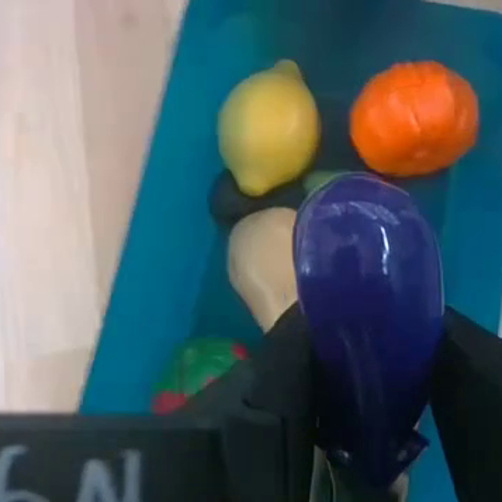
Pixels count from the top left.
Q: Suppose a depth sensor's output is colored so far things are bright and near things are dark. Which of the lemon or the purple eggplant shows up darker?
A: the purple eggplant
Q: Does moving the purple eggplant to the image centre require decreasing its x-coordinate?
A: yes
Q: Pulled directly away from the camera, would the lemon lead the way ahead of the purple eggplant?
A: yes
Q: Which way, left or right in the camera's view, would the purple eggplant move if kicked on the side turned away from the lemon?
A: left
Q: If y increases upward from the bottom of the image, is the y of the purple eggplant minus the y of the lemon negative or positive?
A: negative
